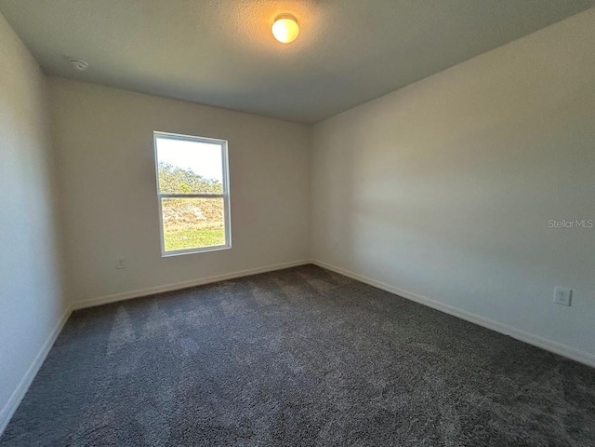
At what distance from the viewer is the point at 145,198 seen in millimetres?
2990

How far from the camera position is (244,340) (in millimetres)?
2100

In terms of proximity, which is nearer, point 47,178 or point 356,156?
point 47,178

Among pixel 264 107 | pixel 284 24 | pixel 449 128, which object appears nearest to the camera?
pixel 284 24

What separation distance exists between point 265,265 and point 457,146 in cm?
302

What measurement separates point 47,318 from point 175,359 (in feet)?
3.93

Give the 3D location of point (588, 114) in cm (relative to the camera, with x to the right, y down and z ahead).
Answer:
(203, -76, 170)

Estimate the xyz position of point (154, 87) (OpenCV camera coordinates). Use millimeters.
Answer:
(-1585, -1513, 2721)

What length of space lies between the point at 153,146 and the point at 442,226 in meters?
3.44

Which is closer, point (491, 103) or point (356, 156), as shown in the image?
point (491, 103)

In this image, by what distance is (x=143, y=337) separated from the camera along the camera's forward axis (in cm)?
214

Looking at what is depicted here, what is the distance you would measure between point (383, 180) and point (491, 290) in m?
1.62

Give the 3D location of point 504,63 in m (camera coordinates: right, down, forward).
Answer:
(1.73, -1.33, 2.04)

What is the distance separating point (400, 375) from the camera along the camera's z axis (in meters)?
1.66

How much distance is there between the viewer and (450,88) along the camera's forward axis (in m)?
2.41

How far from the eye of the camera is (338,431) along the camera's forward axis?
4.12 feet

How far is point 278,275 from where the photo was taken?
3.83 meters

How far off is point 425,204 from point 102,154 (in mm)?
3640

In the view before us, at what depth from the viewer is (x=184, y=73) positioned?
2.43 m

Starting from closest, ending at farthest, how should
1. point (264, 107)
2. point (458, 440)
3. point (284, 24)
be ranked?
1. point (458, 440)
2. point (284, 24)
3. point (264, 107)

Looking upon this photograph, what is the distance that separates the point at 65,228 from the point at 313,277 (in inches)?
119

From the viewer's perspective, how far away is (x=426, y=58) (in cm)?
222

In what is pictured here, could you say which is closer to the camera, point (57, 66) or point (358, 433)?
point (358, 433)
